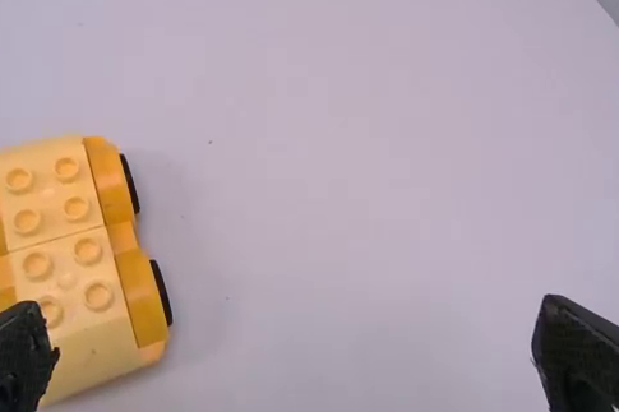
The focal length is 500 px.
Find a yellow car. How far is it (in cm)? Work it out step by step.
Position in the image: (50, 207)
Edges: (27, 144), (99, 383)
Span in pixels = sqrt((99 - 27)**2 + (383 - 144)**2) = 250 px
Actual span ~ 9.0 cm
Distance from the camera = focal length * actual span / span in pixels = 500 * 9.0 / 250 = 18.0 cm
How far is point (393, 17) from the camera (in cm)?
31.8
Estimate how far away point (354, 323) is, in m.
0.220
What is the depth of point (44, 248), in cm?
16.8
